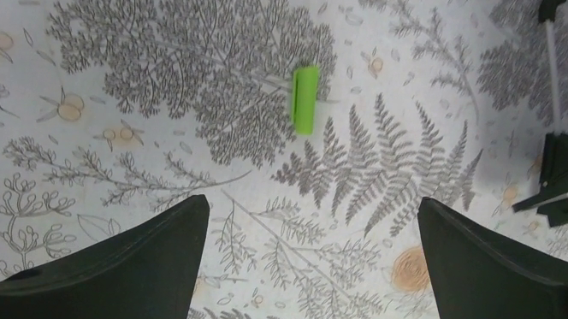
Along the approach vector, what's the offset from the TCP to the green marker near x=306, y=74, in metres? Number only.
0.097
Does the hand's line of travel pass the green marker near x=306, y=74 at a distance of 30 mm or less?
yep
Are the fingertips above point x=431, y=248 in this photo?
yep
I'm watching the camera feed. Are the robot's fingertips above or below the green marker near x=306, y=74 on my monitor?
below
